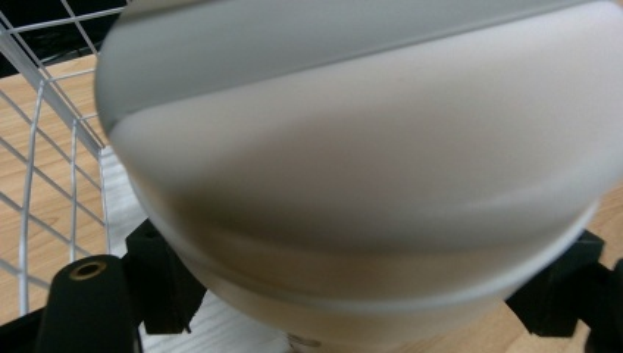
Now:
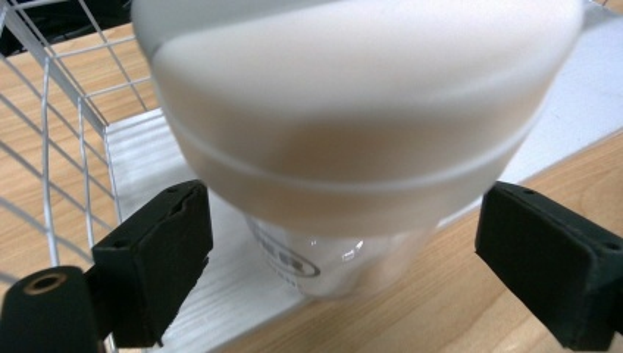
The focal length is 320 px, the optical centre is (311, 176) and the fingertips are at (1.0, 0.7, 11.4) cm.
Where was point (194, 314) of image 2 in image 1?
out of view
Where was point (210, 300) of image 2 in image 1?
[203, 339]
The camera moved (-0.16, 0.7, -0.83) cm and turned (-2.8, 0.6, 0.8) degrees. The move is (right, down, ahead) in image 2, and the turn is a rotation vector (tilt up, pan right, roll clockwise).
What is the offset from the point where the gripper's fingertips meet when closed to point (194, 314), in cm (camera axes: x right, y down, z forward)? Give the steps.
Match in image 1: out of view, so can't triangulate
Depth ≈ 13.5 cm
Right of the camera = (x - centre x) * depth / focal length = (194 - 311) * 13.5 / 320 = -4.9 cm
Down from the camera = (y - centre y) * depth / focal length = (314 - 176) * 13.5 / 320 = 5.8 cm
Offset = (right, down, depth) - fingertips = (-4.9, 5.8, 13.5) - (1.0, 0.7, 11.4) = (-5.9, 5.1, 2.1) cm
If I closed now, would that point be between the fingertips? no
